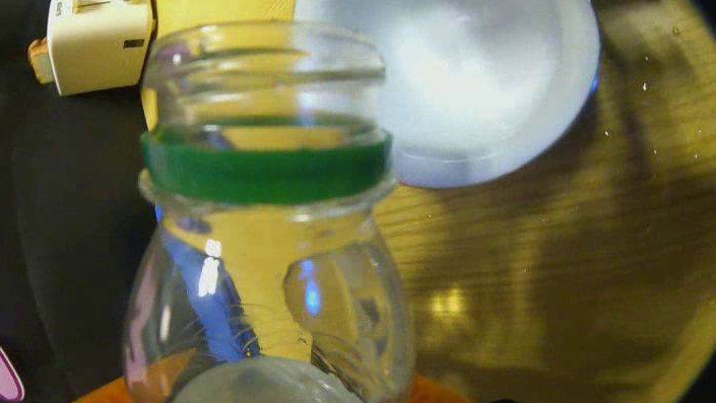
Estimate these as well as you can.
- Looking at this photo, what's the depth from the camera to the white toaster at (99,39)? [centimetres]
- 29.8 cm
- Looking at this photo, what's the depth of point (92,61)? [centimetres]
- 33.3 cm
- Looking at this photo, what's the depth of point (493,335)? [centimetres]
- 15.6 cm
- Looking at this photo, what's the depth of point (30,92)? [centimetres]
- 31.7 cm
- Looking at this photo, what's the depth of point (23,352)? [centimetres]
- 20.7 cm
